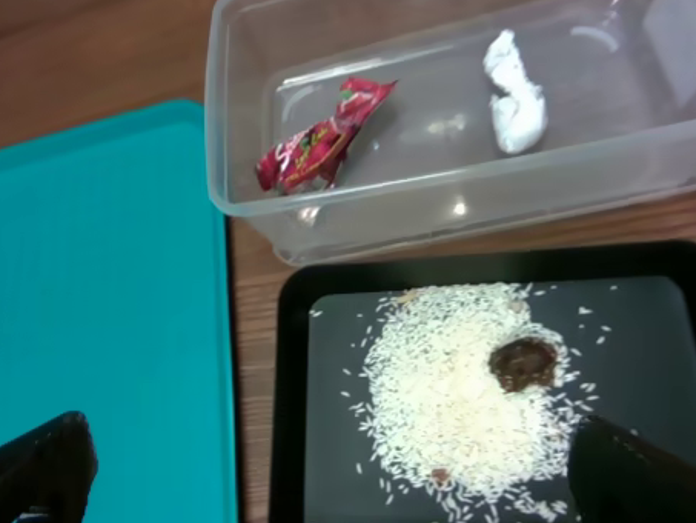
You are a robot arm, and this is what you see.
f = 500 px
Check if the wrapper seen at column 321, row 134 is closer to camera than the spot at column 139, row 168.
yes
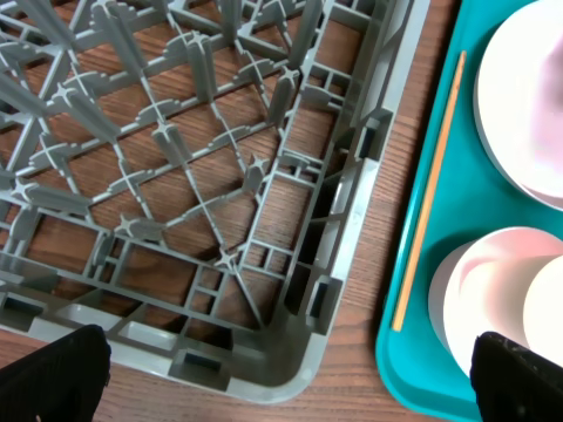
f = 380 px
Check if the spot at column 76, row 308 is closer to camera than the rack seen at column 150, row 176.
yes
